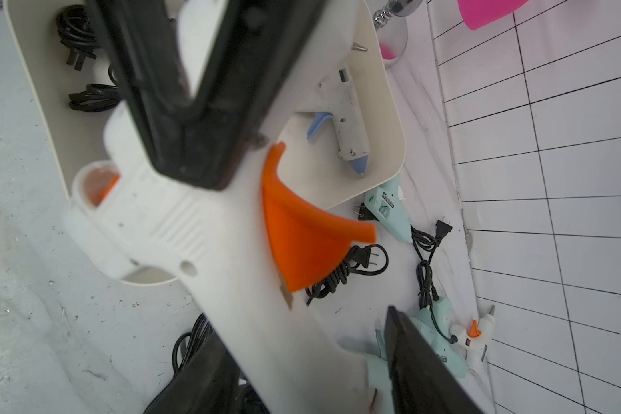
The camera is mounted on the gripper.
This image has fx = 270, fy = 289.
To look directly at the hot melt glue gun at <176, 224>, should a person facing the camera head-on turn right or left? Right.
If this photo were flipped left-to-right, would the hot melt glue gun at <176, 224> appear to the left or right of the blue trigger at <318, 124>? Right.
